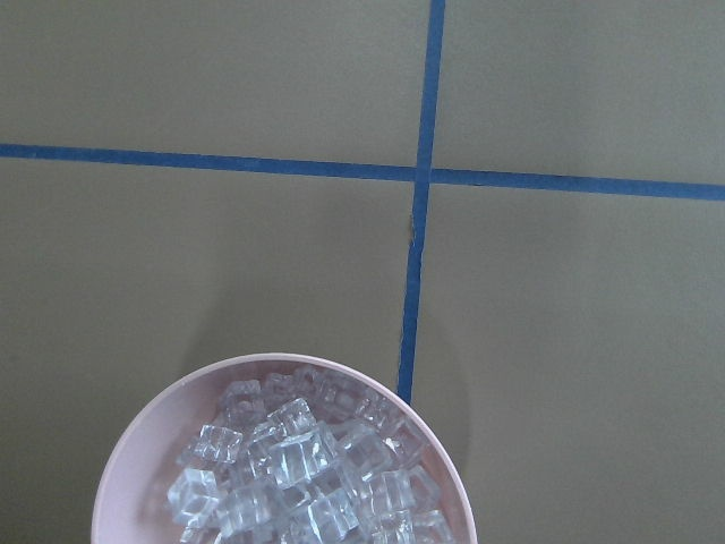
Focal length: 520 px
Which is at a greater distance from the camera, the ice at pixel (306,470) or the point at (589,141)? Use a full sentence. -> When the ice at pixel (306,470) and the point at (589,141) are compared by camera distance, the farther is the point at (589,141).
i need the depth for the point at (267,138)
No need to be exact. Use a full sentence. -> From where the picture was taken, the point at (267,138) is about 0.37 metres away.
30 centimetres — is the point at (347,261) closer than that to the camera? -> no
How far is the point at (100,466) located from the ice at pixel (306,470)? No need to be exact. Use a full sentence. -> As the crow flies, the point at (100,466) to the ice at pixel (306,470) is 0.18 metres.
